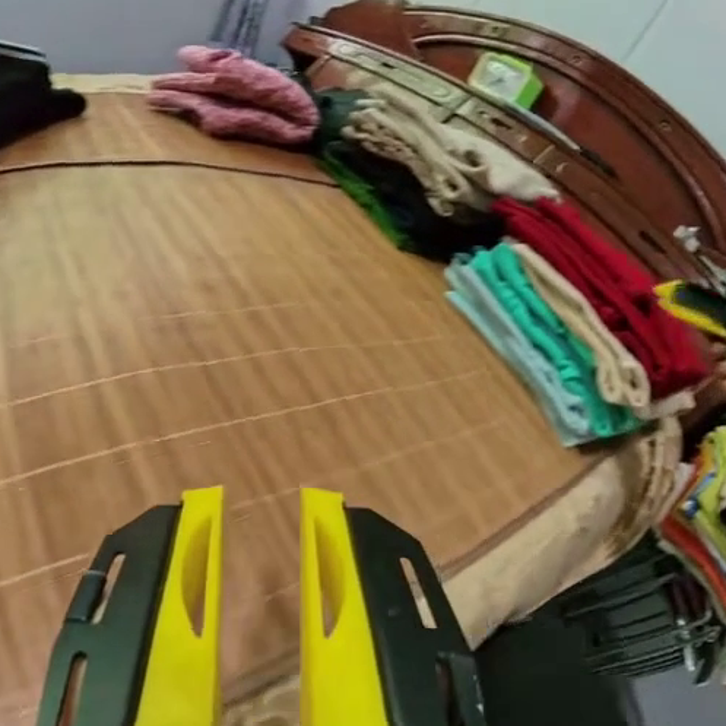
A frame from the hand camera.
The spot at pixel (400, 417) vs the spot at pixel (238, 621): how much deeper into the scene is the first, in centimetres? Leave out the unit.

26

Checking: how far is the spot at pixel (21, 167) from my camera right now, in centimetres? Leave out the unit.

58

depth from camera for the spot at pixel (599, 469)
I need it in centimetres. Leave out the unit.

68

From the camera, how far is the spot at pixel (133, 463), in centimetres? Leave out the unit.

29

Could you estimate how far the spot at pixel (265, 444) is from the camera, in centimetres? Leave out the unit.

37

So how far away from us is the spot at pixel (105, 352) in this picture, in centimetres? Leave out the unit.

37

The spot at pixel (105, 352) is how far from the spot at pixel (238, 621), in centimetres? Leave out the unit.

29

